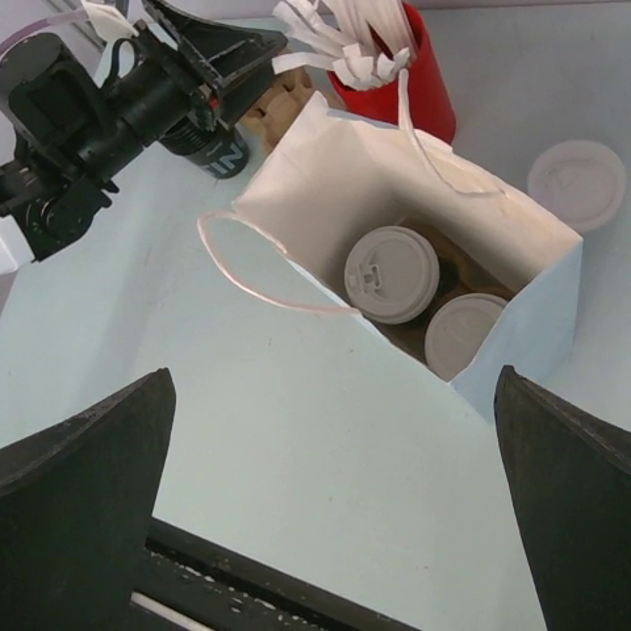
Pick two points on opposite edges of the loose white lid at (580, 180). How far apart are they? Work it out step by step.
Physical span ≈ 9.5 cm
Endpoints: (544, 153), (618, 209)
Apparent span = √((618 - 544)² + (209 - 153)²) = 93 px
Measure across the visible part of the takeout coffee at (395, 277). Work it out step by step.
Physical span ≈ 8.9 cm
Endpoints: (356, 245), (428, 304)
Apparent span = √((428 - 356)² + (304 - 245)²) = 93 px
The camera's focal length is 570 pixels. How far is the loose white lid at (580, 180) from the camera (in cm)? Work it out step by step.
Distance from the camera = focal length · physical span / apparent span = 570 · 9.5 / 93 = 58.2 cm
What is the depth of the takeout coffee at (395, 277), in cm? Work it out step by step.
Distance from the camera = focal length · physical span / apparent span = 570 · 8.9 / 93 = 54.5 cm
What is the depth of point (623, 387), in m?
0.532
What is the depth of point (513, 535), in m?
0.534
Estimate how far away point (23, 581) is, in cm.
7.7
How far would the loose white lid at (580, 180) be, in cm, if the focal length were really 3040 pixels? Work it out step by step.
Distance from the camera = focal length · physical span / apparent span = 3040 · 9.5 / 93 = 310.5 cm
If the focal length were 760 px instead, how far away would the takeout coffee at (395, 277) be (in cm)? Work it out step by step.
Distance from the camera = focal length · physical span / apparent span = 760 · 8.9 / 93 = 72.7 cm
